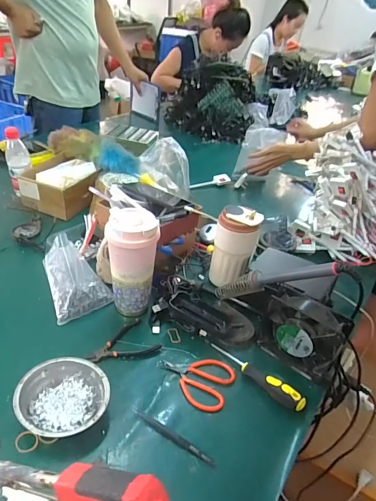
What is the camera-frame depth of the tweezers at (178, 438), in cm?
50.5
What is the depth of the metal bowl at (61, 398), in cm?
52.0
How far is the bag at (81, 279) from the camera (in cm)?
69.7
